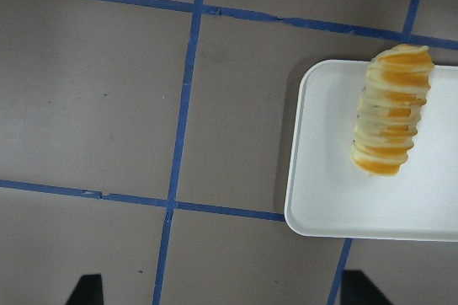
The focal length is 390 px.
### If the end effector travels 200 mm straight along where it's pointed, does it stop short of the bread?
yes

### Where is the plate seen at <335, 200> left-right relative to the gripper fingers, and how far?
right 171 mm

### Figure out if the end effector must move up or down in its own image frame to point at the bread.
up

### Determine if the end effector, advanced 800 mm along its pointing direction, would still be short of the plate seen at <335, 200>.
no

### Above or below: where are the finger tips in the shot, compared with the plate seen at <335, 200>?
below

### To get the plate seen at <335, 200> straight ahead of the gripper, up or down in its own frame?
down

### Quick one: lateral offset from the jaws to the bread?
right 202 mm

